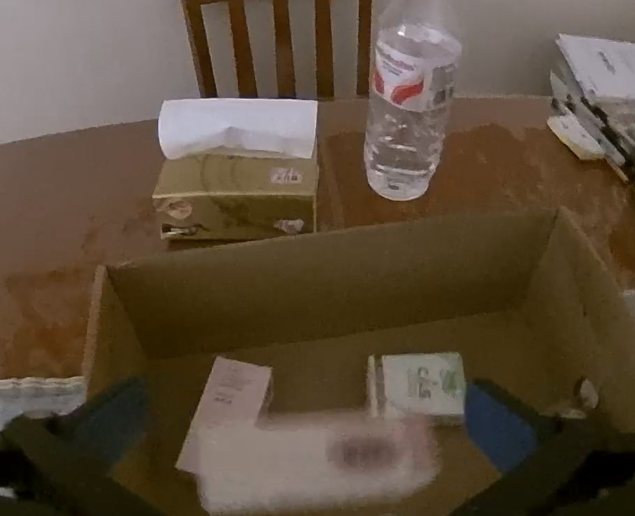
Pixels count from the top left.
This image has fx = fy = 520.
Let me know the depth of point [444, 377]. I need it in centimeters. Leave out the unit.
31.9
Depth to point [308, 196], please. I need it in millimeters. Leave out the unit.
396
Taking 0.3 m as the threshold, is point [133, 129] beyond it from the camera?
yes
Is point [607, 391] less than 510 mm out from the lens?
yes
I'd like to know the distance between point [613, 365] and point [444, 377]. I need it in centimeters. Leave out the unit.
10.9
